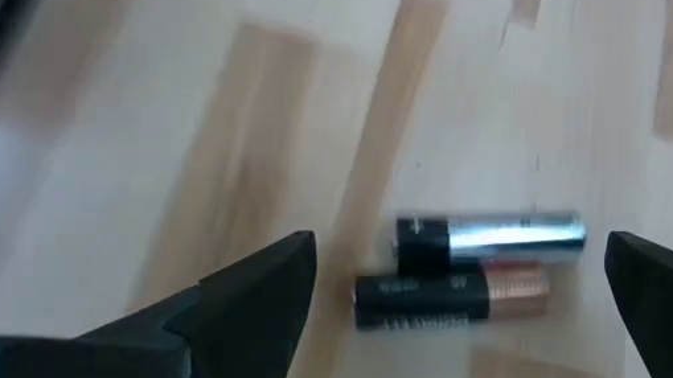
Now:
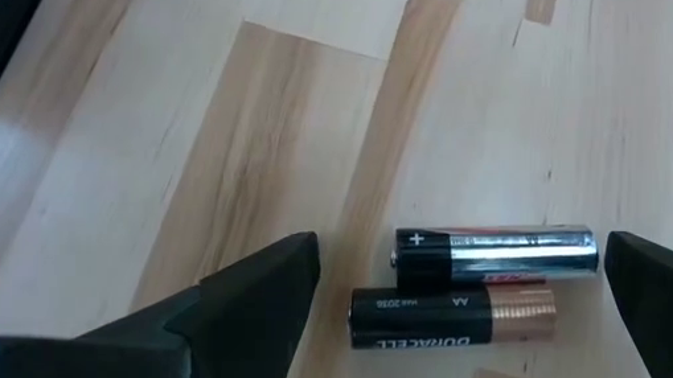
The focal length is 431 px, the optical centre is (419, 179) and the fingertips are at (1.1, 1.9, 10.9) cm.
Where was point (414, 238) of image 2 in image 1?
[414, 227]
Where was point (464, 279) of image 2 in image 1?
[462, 263]
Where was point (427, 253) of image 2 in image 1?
[426, 241]
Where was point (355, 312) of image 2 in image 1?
[359, 296]
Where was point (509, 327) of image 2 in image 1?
[505, 307]
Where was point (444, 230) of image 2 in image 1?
[442, 217]
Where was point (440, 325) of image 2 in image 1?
[441, 307]
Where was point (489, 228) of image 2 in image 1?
[483, 215]
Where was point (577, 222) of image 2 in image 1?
[565, 208]
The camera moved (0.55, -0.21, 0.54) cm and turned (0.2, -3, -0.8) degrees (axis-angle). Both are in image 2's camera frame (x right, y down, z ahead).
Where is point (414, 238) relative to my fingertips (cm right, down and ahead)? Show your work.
Match in image 1: (414, 227)
Lens distortion: small
With the camera's turn undone = (414, 227) rotated by (-0.2, 3, 0.8) degrees = (436, 229)
Disparity in x = 436 − 414 = 22 px
Pixels from centre = 436 − 419 = 17 px
Depth = (focal length × move right − pixels from centre × move ahead) ÷ disparity = (431 × 0.55 − 17 × 0.54) ÷ 22 = (237.05 − 9.18) ÷ 22 = 227.87 ÷ 22 = 10.4 cm
Right of the camera = (x − centre x) × depth ÷ focal length = (414 − 419) × 10.4 ÷ 431 = -0.1 cm
Down from the camera = (y − centre y) × depth ÷ focal length = (238 − 179) × 10.4 ÷ 431 = 1.4 cm
Offset = (right, down, depth) − fingertips = (-0.1, 1.4, 10.4) − (1.1, 1.9, 10.9) = (-1.2, -0.5, -0.5) cm
Would closing now pinch that exact spot? yes
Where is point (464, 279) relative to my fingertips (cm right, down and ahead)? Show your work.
Match in image 1: (462, 263)
Lens distortion: small
With the camera's turn undone = (462, 263) rotated by (-0.2, 3, 0.8) degrees = (484, 266)
Disparity in x = 484 − 464 = 20 px
Pixels from centre = 484 − 419 = 65 px
Depth = (focal length × move right − pixels from centre × move ahead) ÷ disparity = (431 × 0.55 − 65 × 0.54) ÷ 20 = (237.05 − 35.1) ÷ 20 = 201.95 ÷ 20 = 10.1 cm
Right of the camera = (x − centre x) × depth ÷ focal length = (464 − 419) × 10.1 ÷ 431 = 1.1 cm
Down from the camera = (y − centre y) × depth ÷ focal length = (279 − 179) × 10.1 ÷ 431 = 2.3 cm
Offset = (right, down, depth) − fingertips = (1.1, 2.3, 10.1) − (1.1, 1.9, 10.9) = (0.0, 0.4, -0.8) cm
Would closing now pinch that exact spot? yes
